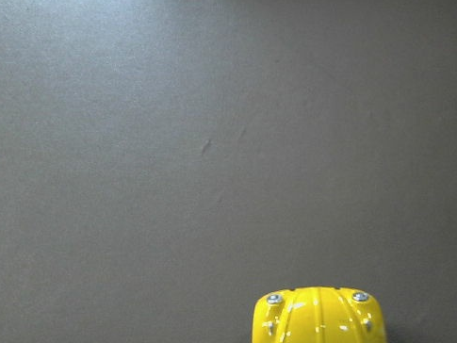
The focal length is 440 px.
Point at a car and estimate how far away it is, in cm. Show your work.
Pixel: (318, 336)
Edges: (252, 341), (385, 341)
Apparent size = 385 - 252 = 133 px
Actual size ≈ 4.5 cm
Distance = focal length · actual size / apparent size = 440 · 4.5 / 133 = 14.9 cm
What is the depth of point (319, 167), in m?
0.23
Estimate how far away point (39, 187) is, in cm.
21.4
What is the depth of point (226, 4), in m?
0.29
